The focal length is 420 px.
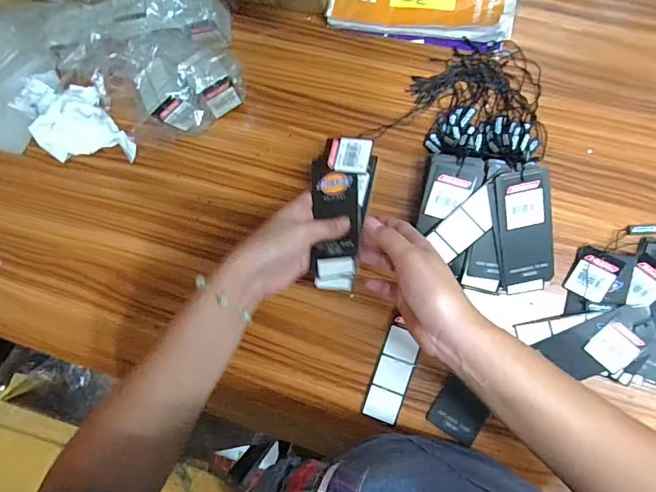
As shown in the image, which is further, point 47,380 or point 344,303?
point 47,380

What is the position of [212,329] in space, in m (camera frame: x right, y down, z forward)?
(-0.090, 0.065, 0.328)

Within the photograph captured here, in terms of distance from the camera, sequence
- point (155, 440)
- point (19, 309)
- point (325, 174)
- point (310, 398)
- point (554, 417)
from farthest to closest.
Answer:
1. point (19, 309)
2. point (310, 398)
3. point (325, 174)
4. point (155, 440)
5. point (554, 417)

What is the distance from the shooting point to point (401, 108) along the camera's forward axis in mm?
470

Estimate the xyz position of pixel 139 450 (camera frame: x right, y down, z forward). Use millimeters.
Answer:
(-134, 145, 302)

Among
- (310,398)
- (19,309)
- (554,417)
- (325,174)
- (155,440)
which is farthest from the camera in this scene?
(19,309)

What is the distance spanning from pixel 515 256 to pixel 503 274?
0.021 metres

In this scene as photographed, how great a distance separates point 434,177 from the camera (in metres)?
0.397

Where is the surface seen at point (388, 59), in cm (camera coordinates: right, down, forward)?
(6.9, -21.3, 47.7)

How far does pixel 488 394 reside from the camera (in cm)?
28.3

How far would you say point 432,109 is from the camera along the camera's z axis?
0.463 metres

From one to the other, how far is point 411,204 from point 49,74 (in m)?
0.451

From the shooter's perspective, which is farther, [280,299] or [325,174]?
[280,299]

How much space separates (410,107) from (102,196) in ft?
1.224

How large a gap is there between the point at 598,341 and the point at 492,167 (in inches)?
7.94

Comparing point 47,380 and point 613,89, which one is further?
point 47,380

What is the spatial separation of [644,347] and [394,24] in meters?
0.424

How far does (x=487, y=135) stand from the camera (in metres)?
0.442

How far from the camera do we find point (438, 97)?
0.463 metres

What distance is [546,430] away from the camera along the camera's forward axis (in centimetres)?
26.4

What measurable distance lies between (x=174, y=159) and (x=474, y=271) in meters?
0.360

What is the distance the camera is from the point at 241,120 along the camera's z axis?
1.613 feet

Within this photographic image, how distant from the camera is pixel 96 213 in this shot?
50.1cm
